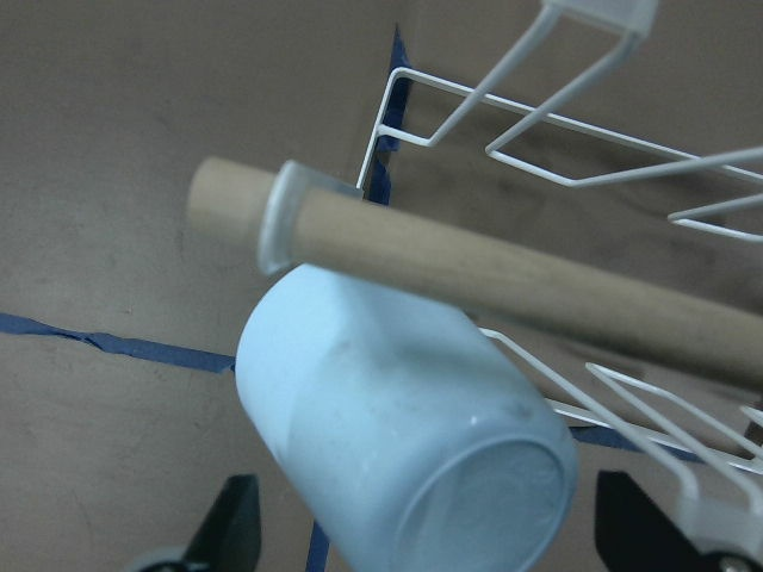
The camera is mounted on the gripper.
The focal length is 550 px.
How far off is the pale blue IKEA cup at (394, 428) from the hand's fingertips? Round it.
Close to 5 cm.
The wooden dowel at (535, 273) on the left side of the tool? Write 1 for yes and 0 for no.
0
